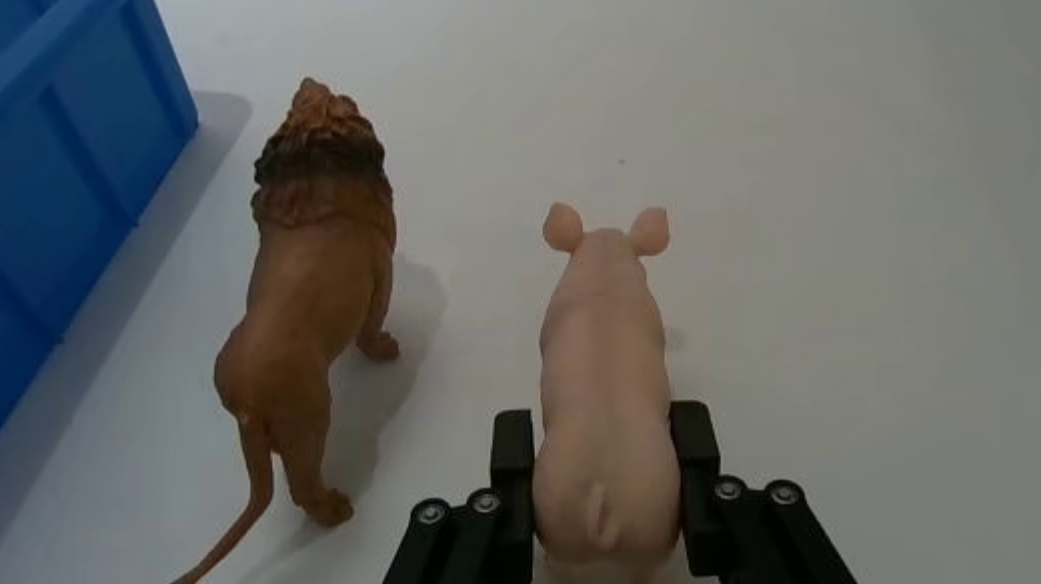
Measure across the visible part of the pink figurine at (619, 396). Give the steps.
Real span ~ 2.7 cm
Edges: (541, 396), (669, 396)
Span in the image = 669 - 541 = 128 px
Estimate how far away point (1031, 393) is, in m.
0.213
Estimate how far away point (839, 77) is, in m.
0.319
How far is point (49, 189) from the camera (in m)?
0.216
